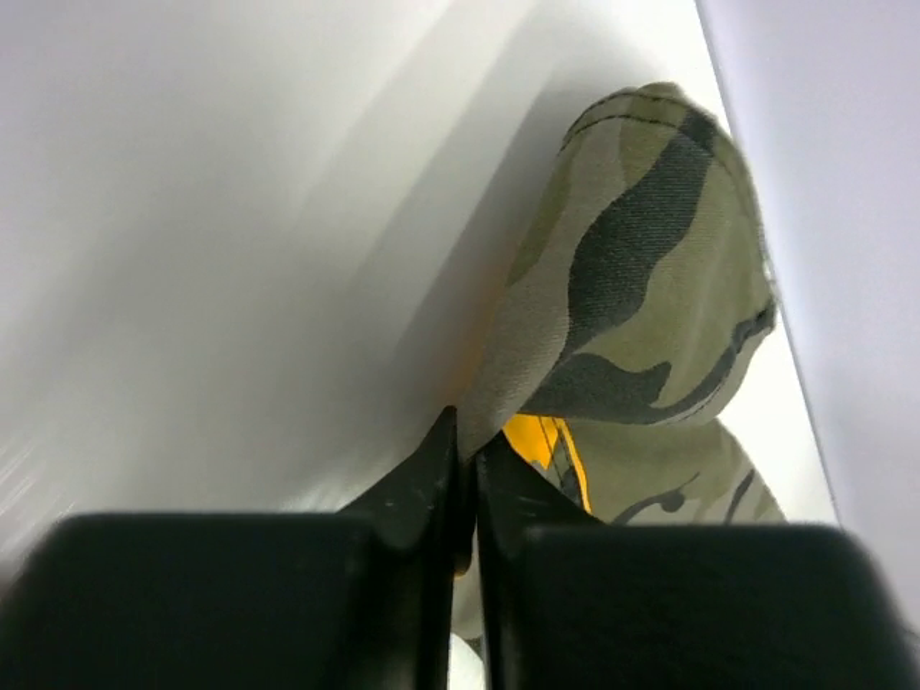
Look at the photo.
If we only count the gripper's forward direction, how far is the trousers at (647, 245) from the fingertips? Roughly 1.9cm.
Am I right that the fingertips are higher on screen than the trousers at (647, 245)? No.
